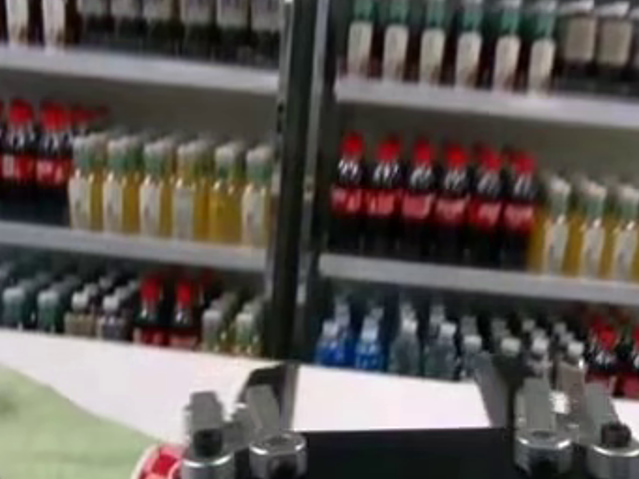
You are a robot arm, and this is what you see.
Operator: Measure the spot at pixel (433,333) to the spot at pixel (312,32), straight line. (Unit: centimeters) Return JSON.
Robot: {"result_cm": 65.5}
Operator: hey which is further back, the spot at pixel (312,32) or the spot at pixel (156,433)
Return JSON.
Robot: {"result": "spot at pixel (312,32)"}
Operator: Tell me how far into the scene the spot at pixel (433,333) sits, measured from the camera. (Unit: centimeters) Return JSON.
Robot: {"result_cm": 130.9}
